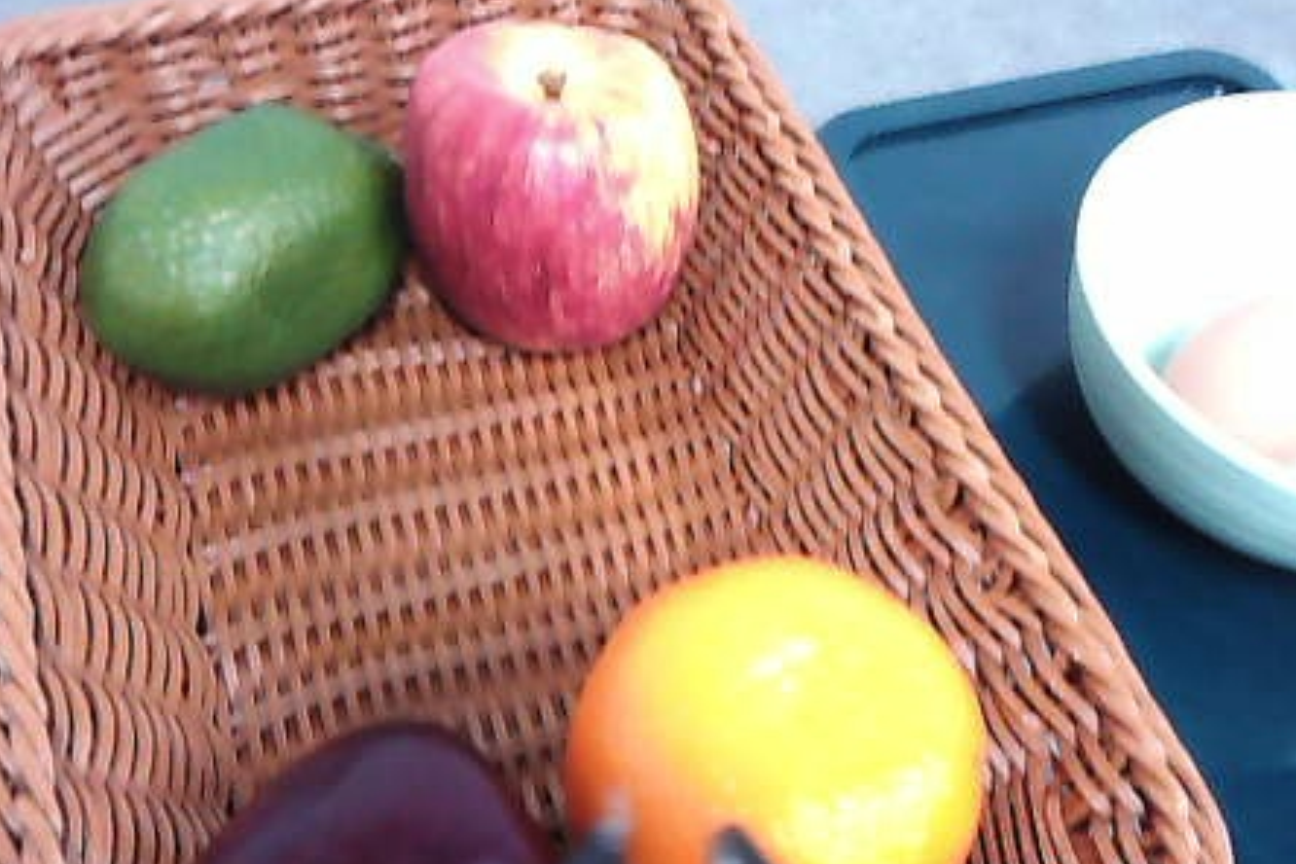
Which direction, left or right, must x grow across the image so that the green fruit at column 243, row 252 gets a larger x than the red-yellow apple at column 547, row 135? Return JSON. Answer: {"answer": "left"}
In a mirrored copy of this image, which would be further right, the green fruit at column 243, row 252 or the orange at column 774, row 699? Return JSON. Answer: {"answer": "the green fruit"}
Suppose the orange at column 774, row 699 and the red-yellow apple at column 547, row 135 swapped positions. From the camera's view, which side of the orange at column 774, row 699 would the red-yellow apple at column 547, row 135 sit on, left or right? Return JSON. Answer: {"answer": "right"}
Ranked by vertical place in the image, with rank 1 nearest the top edge, which of the orange at column 774, row 699 or the red-yellow apple at column 547, row 135 has the higher-numbered rank? Return JSON. Answer: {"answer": "the orange"}
Suppose the image is mirrored top-to-bottom; is the orange at column 774, row 699 then positioned higher in it than the green fruit at column 243, row 252? Return JSON. Answer: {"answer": "yes"}
